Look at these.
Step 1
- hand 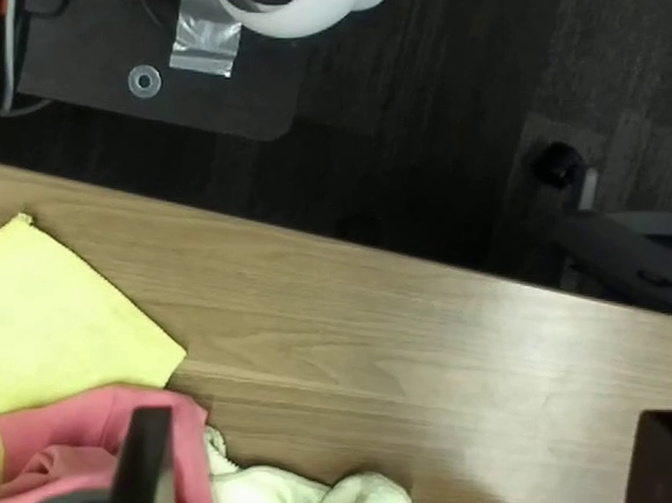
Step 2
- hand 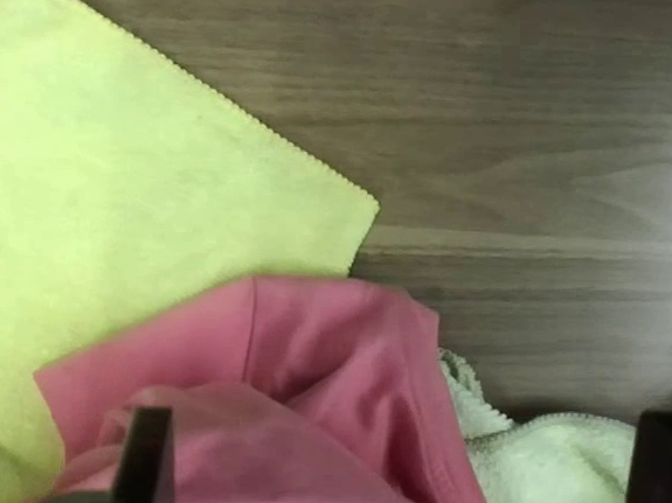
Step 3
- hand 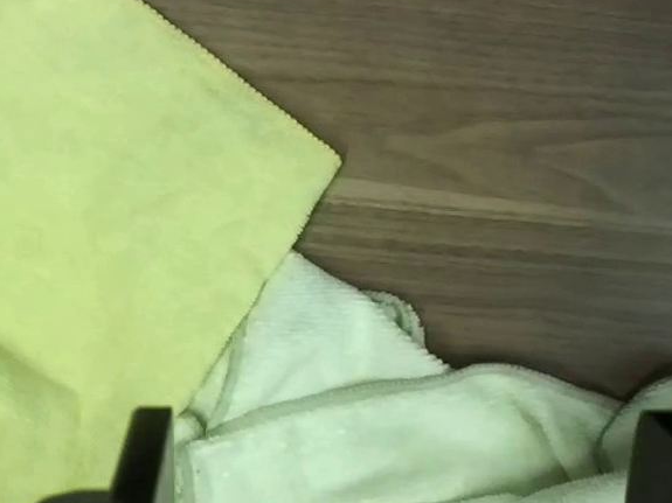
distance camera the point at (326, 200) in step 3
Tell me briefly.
36 cm from the camera.
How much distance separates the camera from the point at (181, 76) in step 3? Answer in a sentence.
Its depth is about 34 cm.
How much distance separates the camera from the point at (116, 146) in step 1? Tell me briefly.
Roughly 124 cm.
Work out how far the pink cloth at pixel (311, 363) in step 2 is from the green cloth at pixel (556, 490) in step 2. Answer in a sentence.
It comes to 11 cm.
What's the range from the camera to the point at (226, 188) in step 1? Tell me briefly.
Approximately 130 cm.
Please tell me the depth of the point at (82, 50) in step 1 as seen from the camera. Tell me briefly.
Estimated at 51 cm.
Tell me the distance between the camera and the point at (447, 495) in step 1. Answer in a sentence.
It's about 69 cm away.
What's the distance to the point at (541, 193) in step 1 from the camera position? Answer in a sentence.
It's roughly 147 cm from the lens.
